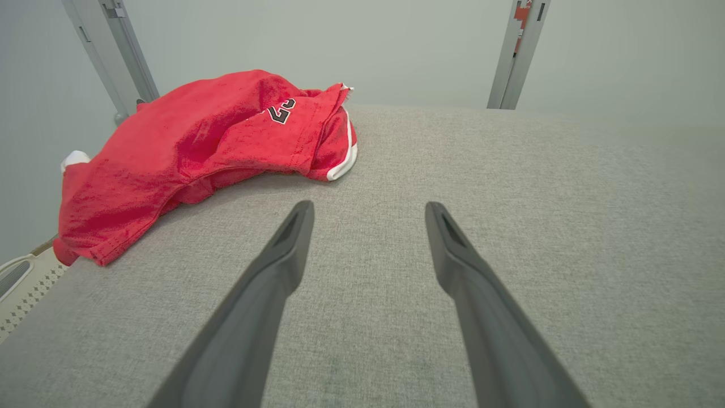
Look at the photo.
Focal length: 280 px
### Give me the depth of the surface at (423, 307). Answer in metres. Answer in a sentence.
The camera sees the surface at (423, 307) at a depth of 0.180 metres.

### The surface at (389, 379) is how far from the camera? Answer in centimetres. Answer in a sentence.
The camera sees the surface at (389, 379) at a depth of 15.3 centimetres.

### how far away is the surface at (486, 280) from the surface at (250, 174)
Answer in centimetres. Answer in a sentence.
The real-world distance between the surface at (250, 174) and the surface at (486, 280) is approximately 25.2 centimetres.

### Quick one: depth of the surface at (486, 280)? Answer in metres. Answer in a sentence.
Relative to the camera, the surface at (486, 280) sits at a depth of 0.069 metres.

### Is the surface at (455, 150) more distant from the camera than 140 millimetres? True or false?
true

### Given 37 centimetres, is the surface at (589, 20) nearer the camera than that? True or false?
false

